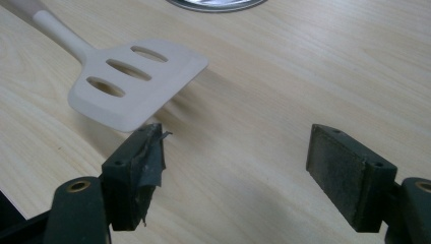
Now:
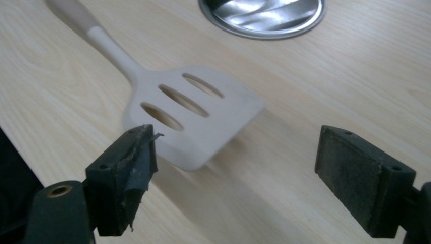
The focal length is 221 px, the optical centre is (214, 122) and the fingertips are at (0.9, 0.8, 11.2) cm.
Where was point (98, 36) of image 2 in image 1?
[47, 22]
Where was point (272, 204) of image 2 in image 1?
[230, 168]
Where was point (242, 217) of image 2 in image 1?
[199, 182]
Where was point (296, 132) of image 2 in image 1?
[253, 97]
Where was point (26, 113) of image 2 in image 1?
out of view
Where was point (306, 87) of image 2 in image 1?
[263, 54]
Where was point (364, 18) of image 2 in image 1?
out of view
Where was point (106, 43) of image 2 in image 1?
[55, 27]
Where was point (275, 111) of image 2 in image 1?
[232, 78]
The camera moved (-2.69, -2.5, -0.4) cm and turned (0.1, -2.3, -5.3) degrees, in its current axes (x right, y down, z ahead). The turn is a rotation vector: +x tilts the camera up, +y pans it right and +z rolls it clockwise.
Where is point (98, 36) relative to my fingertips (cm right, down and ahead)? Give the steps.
Same point in image 1: (47, 22)
Lens distortion: small
Corrected for the turn = (47, 22) rotated by (-0.1, 2.3, 5.3) degrees = (70, 11)
Shift in x = 70 − 98 = -28 px
Pixels from centre = 70 − 214 = -144 px
Depth = (focal length × move right − pixels from centre × move ahead) / shift = (221 × (-2.69) − (-144) × (-0.4)) / (-28) = (-594.49 − 57.6) / (-28) = -652.09 / (-28) = 23.3 cm
Right of the camera ≈ -12.4 cm
Down from the camera ≈ -9.1 cm
Offset = (right, down, depth) − fingertips = (-12.4, -9.1, 23.3) − (0.9, 0.8, 11.2) = (-13.3, -9.9, 12.1) cm
Would closing now pinch that exact spot? no
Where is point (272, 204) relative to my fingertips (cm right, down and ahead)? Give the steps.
Same point in image 1: (230, 168)
Lens distortion: small
Corrected for the turn = (230, 168) rotated by (-0.1, 2.3, 5.3) degrees = (235, 170)
Shift in x = 235 − 272 = -37 px
Pixels from centre = 235 − 214 = 21 px
Depth = (focal length × move right − pixels from centre × move ahead) / shift = (221 × (-2.69) − 21 × (-0.4)) / (-37) = (-594.49 − (-8.4)) / (-37) = -586.09 / (-37) = 15.8 cm
Right of the camera = (x − centre x) × depth / focal length = (272 − 214) × 15.8 / 221 = 4.1 cm
Down from the camera = (y − centre y) × depth / focal length = (204 − 122) × 15.8 / 221 = 5.9 cm
Offset = (right, down, depth) − fingertips = (4.1, 5.9, 15.8) − (0.9, 0.8, 11.2) = (3.2, 5.1, 4.6) cm
Would closing now pinch that exact spot? no
